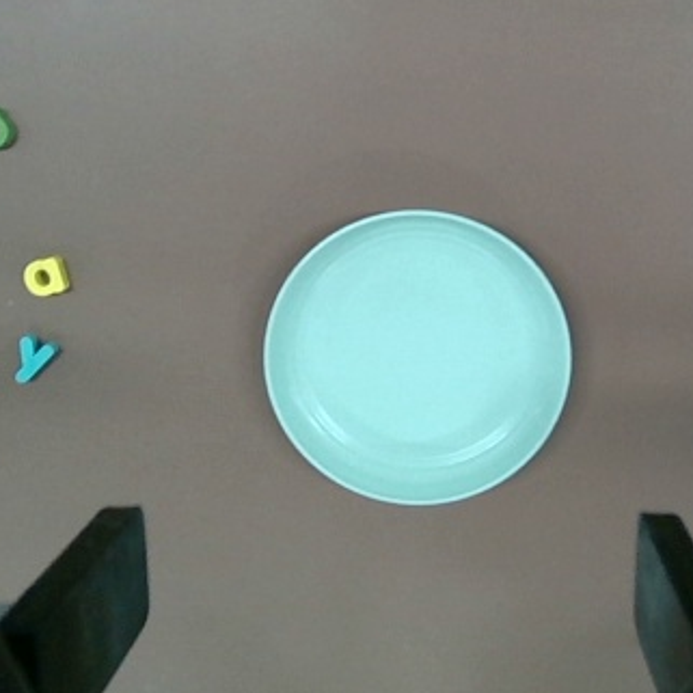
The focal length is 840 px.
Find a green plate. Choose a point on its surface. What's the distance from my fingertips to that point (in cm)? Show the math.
Where the fingertips would meet: pixel (399, 532), depth ≈ 16.4 cm
Green plate: pixel (417, 331), depth ≈ 55.8 cm
Ahead = object depth − fingertip depth = 55.8 − 16.4 = 39.4 cm
Right of the fingertips ≈ -1.4 cm
Down from the fingertips ≈ 0.9 cm
Distance = √(ahead² + right² + down²) = √(39.4² + (-1.4)² + 0.9²) = 39.4 cm
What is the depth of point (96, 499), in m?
0.587
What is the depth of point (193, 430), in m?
0.578
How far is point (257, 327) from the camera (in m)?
0.564
